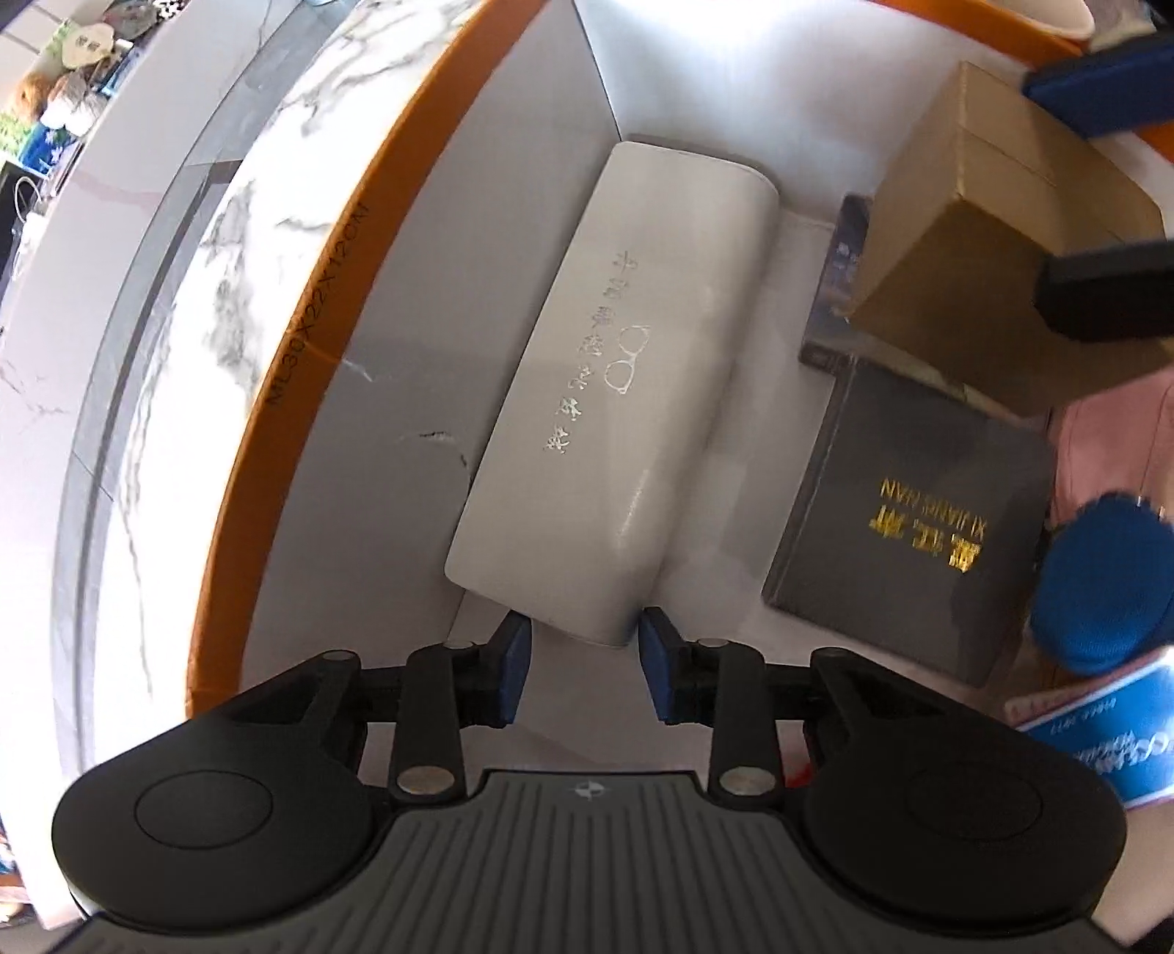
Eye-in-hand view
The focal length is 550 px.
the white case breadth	5.2cm.
